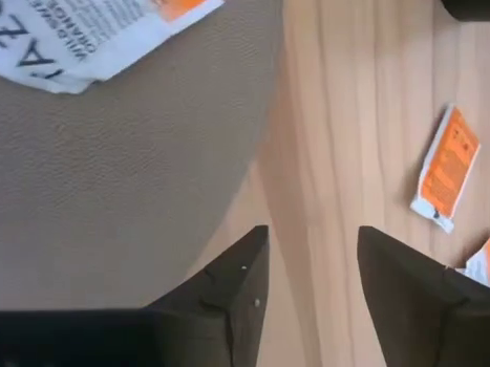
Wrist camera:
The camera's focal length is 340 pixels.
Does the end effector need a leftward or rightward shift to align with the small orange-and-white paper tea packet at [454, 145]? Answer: Right
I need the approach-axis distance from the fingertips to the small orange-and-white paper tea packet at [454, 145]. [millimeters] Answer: 150 mm
